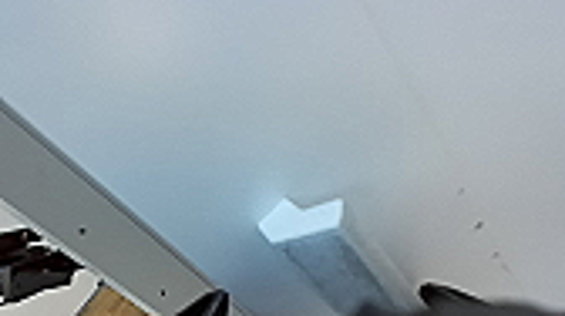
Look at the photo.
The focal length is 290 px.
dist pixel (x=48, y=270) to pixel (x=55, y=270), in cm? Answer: 0.8
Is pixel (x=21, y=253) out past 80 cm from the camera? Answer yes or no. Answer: no
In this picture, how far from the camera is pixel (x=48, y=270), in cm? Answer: 43.9
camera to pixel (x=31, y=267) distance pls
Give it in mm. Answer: 433
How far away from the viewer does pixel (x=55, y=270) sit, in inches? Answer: 17.4
